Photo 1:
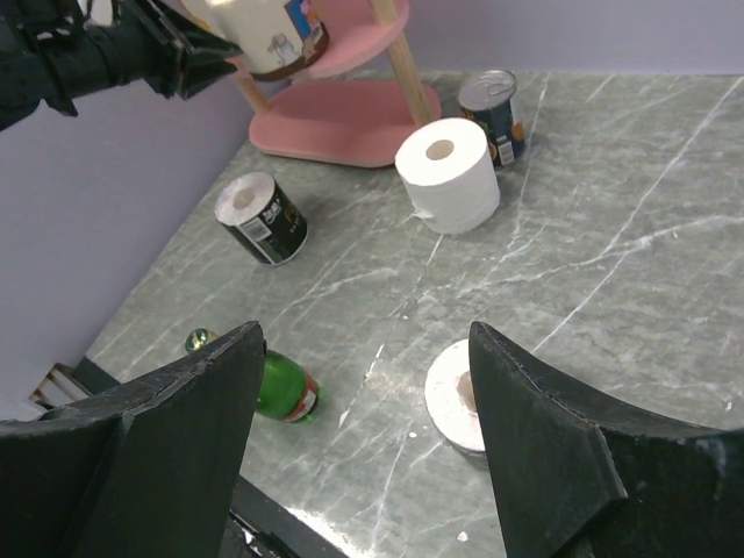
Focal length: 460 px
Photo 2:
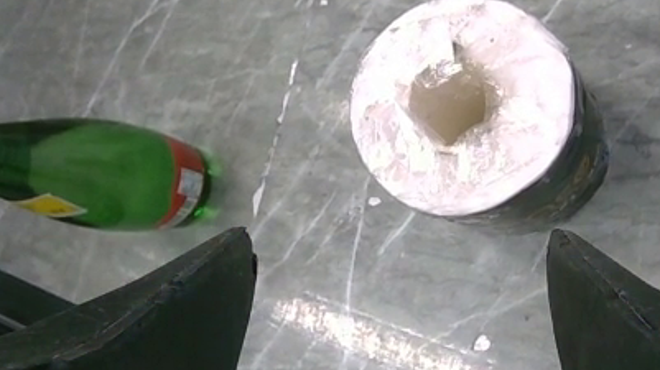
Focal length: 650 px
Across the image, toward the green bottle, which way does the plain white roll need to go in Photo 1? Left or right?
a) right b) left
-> b)
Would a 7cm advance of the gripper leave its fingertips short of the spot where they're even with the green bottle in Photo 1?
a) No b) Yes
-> b)
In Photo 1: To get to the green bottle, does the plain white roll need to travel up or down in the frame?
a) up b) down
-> b)
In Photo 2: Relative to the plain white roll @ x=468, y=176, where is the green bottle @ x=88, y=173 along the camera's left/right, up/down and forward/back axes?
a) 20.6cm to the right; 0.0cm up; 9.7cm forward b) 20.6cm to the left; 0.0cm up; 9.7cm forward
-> b)
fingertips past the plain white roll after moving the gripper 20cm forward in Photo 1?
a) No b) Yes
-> a)
